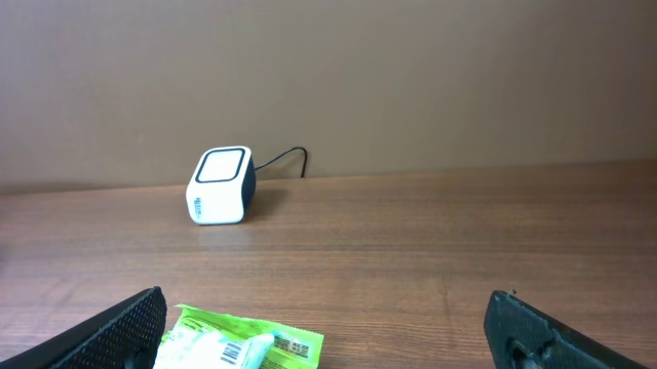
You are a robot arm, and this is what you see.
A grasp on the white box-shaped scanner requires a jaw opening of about 10.3 cm.
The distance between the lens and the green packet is 26.5 cm.
